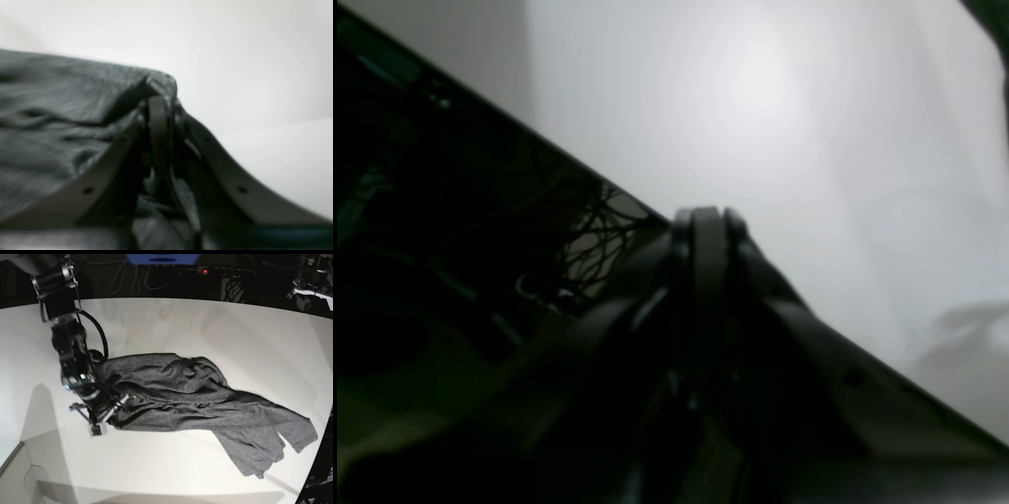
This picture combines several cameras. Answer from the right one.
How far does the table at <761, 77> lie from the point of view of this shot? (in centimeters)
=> 22.0cm
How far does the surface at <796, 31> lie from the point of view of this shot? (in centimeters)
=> 22.5cm
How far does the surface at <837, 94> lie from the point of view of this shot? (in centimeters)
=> 22.8cm
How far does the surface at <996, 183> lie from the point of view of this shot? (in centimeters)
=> 24.7cm
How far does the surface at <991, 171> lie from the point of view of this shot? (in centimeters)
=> 24.6cm
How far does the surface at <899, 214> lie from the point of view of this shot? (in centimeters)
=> 23.1cm
